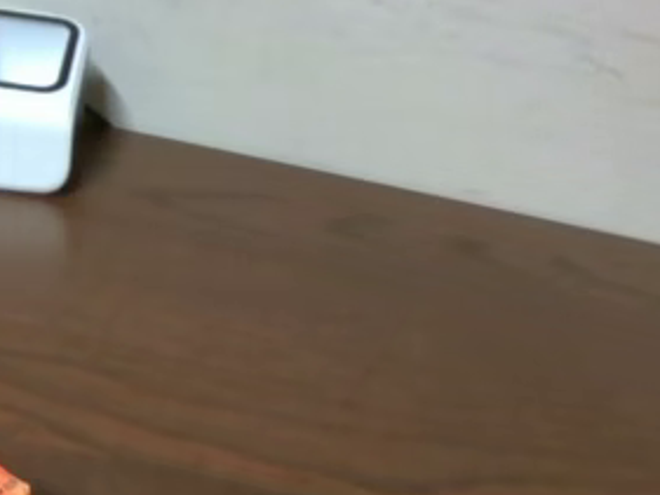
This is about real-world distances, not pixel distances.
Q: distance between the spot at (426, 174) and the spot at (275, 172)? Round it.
12 centimetres
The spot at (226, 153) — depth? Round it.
60 centimetres
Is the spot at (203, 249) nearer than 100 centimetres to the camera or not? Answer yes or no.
yes
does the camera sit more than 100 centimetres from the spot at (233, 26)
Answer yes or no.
no
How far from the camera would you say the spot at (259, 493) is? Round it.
31 centimetres
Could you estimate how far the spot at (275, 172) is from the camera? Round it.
58 centimetres
